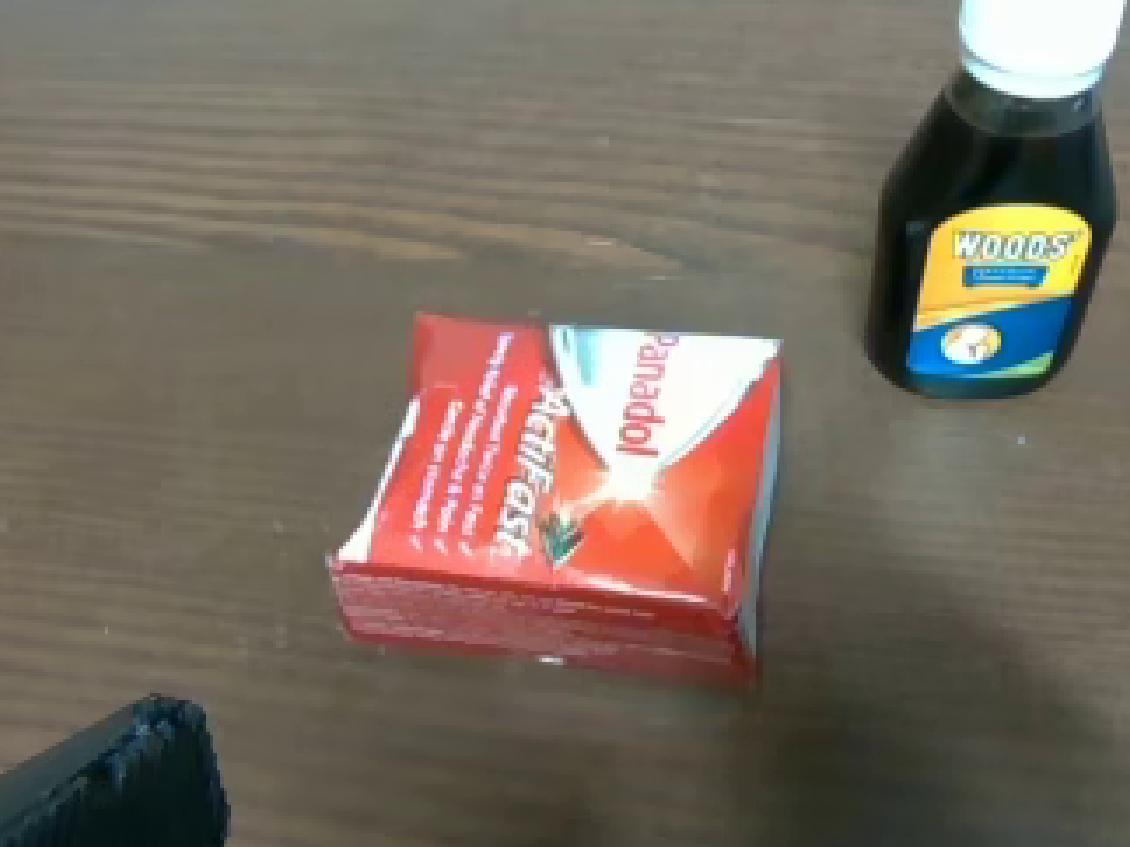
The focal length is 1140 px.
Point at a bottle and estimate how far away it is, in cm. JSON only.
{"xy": [995, 218], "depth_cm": 24.2}
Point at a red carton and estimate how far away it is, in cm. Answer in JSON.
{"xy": [561, 537], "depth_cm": 22.1}
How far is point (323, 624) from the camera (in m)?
0.245
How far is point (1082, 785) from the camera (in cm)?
22.1
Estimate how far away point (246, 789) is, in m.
0.221
